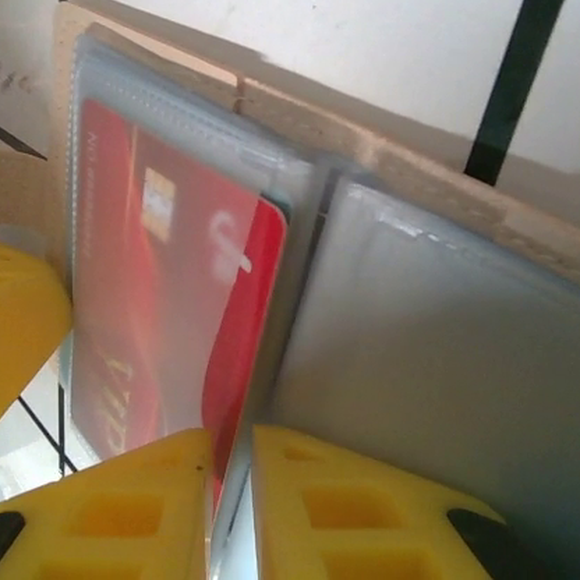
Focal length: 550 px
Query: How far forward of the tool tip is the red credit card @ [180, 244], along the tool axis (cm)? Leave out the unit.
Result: 1.5
